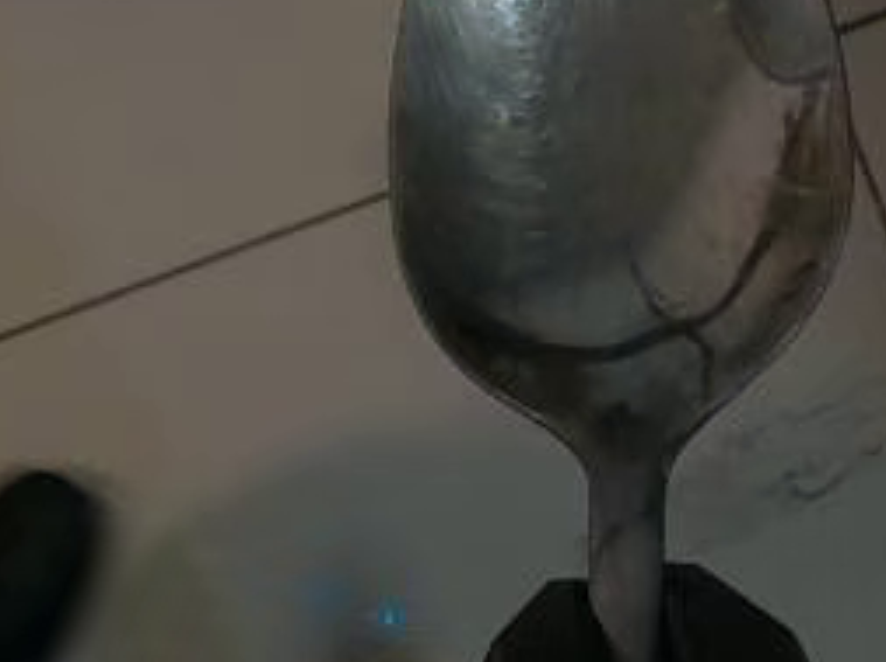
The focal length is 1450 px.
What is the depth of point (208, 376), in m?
0.70
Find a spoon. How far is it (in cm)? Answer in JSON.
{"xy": [621, 141], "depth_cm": 11.7}
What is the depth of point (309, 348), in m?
0.69
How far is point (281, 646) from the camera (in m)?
0.69
